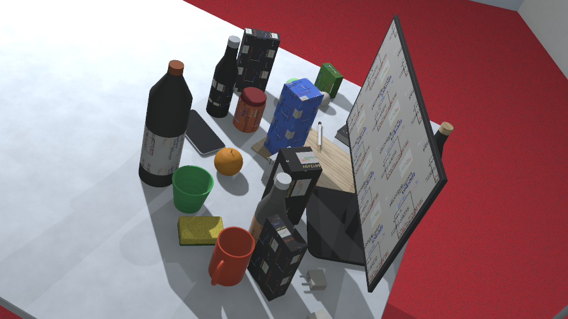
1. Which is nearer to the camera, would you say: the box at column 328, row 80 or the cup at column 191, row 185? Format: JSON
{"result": "cup"}
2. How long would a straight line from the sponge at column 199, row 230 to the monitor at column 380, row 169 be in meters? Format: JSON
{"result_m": 0.40}
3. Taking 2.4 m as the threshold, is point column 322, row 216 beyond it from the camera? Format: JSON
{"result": false}
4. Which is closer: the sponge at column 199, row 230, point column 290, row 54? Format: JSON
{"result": "sponge at column 199, row 230"}
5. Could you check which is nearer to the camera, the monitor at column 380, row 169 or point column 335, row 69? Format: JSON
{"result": "monitor at column 380, row 169"}
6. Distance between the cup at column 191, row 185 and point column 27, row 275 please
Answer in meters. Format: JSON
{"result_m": 0.39}
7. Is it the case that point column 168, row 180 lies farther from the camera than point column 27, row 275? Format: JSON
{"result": true}
